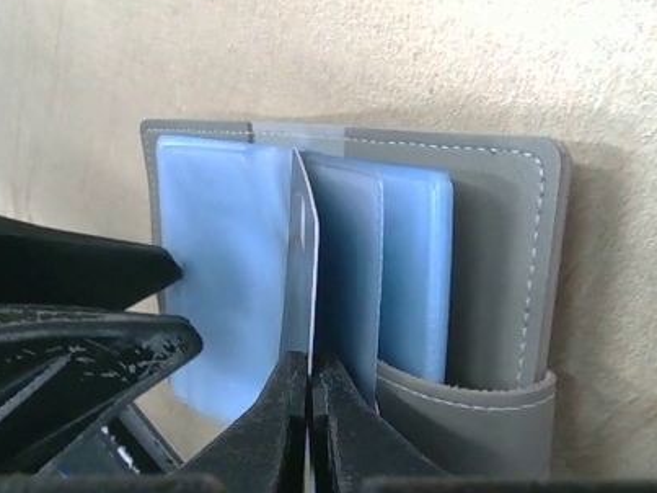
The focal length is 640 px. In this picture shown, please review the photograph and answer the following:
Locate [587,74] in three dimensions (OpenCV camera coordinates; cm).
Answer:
(4.6, -3.1, 11.8)

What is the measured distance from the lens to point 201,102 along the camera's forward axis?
0.685 feet

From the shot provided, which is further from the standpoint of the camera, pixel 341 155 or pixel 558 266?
pixel 341 155

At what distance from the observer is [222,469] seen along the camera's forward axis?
78 millimetres

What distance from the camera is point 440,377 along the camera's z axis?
0.417 ft

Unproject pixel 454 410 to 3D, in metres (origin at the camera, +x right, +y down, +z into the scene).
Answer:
(0.024, 0.031, 0.121)

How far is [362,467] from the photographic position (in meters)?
0.079

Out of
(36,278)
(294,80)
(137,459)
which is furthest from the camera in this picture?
(137,459)

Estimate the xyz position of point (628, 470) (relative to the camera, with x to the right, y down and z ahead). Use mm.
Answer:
(58, 43, 121)

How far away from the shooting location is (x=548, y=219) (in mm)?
118

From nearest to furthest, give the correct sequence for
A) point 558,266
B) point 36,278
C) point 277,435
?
point 277,435 → point 558,266 → point 36,278

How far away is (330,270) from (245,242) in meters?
0.047

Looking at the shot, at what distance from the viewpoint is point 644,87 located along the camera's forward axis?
4.36 inches

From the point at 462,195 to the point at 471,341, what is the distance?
3.1cm

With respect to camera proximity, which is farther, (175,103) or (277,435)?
(175,103)

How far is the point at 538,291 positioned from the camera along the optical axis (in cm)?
12.1

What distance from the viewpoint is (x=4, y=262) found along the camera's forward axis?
0.190 meters

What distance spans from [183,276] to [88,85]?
4.25 inches

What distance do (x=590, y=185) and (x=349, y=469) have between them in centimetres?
7.3

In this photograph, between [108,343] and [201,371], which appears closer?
[108,343]

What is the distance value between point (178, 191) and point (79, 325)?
61 mm

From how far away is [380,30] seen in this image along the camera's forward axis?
5.95 inches

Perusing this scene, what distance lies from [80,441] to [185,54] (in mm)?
125
